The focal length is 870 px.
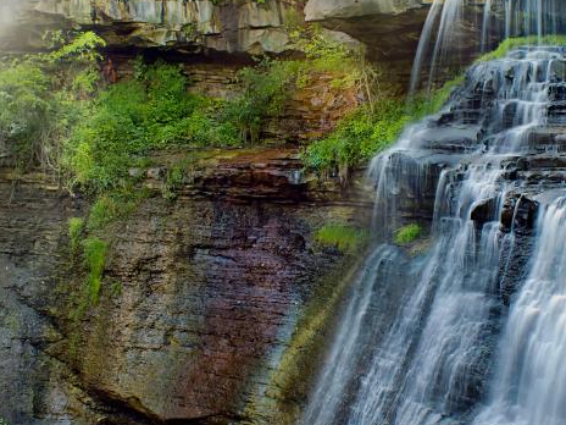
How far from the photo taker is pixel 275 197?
572 inches

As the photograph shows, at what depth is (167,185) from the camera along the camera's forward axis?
15.9m

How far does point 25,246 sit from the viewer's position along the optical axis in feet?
54.9

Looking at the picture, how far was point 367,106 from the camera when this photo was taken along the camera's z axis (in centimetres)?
1607

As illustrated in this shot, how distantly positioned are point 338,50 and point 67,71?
19.5 feet

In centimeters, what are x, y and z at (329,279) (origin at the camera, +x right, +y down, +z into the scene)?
(74, 101, 1342)

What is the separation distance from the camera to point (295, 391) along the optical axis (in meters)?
12.8

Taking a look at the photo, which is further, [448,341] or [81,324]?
[81,324]

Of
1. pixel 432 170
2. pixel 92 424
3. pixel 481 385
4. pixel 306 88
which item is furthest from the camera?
pixel 306 88

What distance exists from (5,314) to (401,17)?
8.73 m

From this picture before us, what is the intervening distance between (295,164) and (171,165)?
274cm

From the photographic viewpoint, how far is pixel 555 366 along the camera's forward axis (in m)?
9.42

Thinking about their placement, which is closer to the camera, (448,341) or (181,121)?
(448,341)

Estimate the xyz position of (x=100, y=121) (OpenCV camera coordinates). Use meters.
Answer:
(-3.60, -1.83, 17.73)

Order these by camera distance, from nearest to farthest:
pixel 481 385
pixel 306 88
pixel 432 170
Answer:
pixel 481 385
pixel 432 170
pixel 306 88

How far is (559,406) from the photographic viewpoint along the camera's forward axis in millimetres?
9204

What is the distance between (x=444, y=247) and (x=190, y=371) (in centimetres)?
479

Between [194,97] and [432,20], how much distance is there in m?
6.17

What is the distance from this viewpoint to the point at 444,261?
1172 cm

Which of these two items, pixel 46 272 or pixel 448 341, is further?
pixel 46 272

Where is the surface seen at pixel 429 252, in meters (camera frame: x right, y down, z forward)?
(2.08, 0.56, 12.17)

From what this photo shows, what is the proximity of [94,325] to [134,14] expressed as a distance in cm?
658

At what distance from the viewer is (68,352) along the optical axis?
51.6 feet
